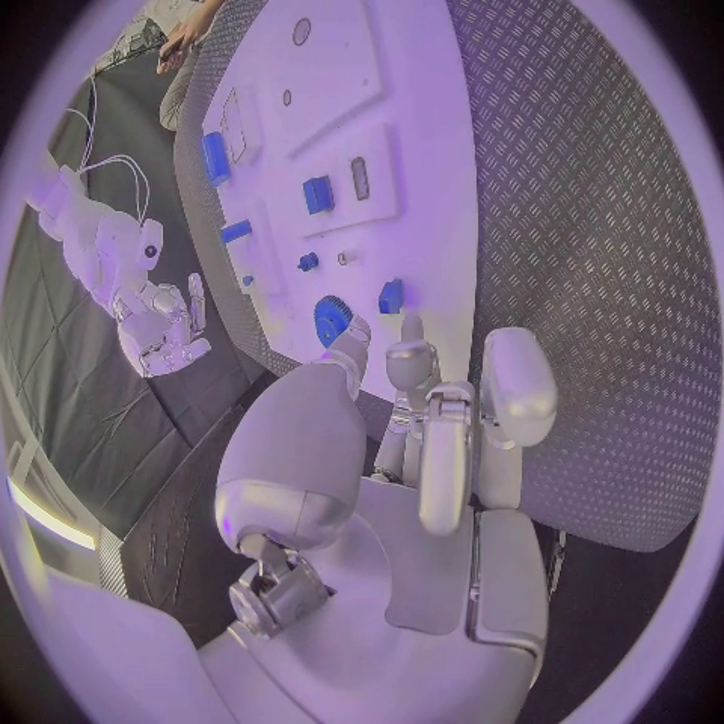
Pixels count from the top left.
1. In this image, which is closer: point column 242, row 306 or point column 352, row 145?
Point column 352, row 145
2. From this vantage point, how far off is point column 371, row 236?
15.1 centimetres
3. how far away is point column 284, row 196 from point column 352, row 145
10.2 centimetres
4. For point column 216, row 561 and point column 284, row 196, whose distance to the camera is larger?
Point column 216, row 561
